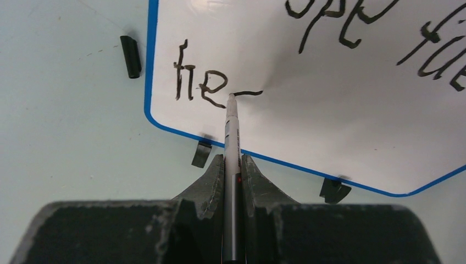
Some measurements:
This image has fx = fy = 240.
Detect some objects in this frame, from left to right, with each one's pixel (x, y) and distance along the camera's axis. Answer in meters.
- black plastic clip: [129, 45], 0.239 m
- black plastic clip: [203, 151], 0.231 m
- black plastic clip: [333, 191], 0.252 m
- whiteboard: [370, 95], 0.176 m

